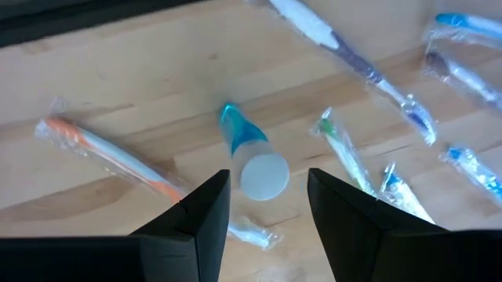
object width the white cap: 22 mm
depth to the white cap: 110 mm
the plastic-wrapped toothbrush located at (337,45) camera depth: 186 mm
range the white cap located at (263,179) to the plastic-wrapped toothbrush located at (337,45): 128 mm
